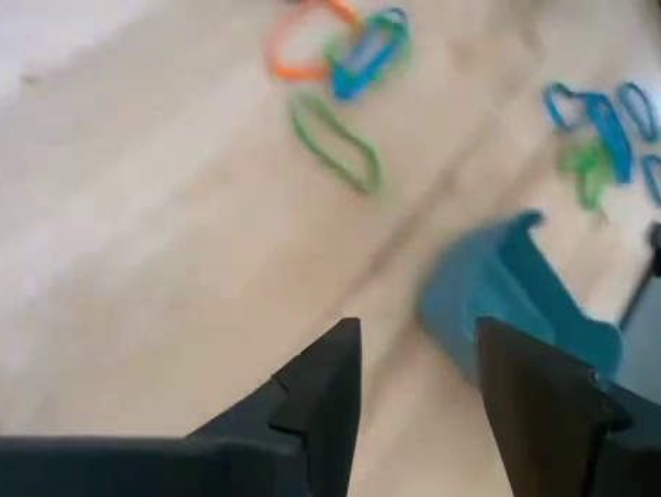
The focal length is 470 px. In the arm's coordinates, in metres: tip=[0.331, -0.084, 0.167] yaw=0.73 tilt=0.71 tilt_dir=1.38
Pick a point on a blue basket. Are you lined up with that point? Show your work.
Blue basket: pixel (494, 280)
Where the gripper would land, going straight down: (215, 313)
Error right in the picture ~ 0.207 m
Error up in the picture ~ 0.019 m
Picture right, in the arm's axes = (cos(yaw), sin(yaw)) = (cos(0.73), sin(0.73)) = (0.745, 0.667)
Picture up, in the arm's axes = (-sin(yaw), cos(yaw)) = (-0.667, 0.745)
Move = error right * picture right + error up * picture up = 0.207 * (0.745, 0.667) + 0.019 * (-0.667, 0.745) = (0.142, 0.152) m
Goal = tip + move = (0.331, -0.084) + (0.142, 0.152) = (0.473, 0.068) m
Length of the move = sqrt(0.142**2 + 0.152**2) = 0.208 m
Lined up (within 0.02 m)? 0.208 >= 0.02, so no
